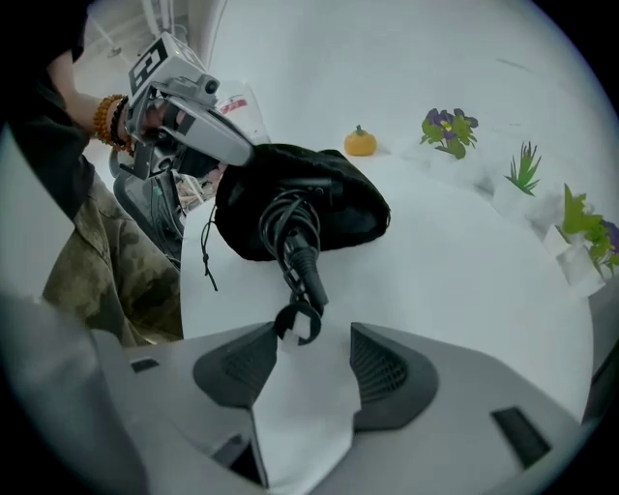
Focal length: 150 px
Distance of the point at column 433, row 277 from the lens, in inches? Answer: It's 4.8 inches away.
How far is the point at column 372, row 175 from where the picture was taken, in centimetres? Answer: The camera is 29.2 centimetres from the point at column 372, row 175.
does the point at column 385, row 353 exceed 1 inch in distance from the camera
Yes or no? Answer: Yes
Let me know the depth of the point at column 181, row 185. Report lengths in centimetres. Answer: Estimated at 241.3 centimetres.
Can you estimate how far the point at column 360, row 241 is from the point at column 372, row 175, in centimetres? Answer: 22.0 centimetres or so.
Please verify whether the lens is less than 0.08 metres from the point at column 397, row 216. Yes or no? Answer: No
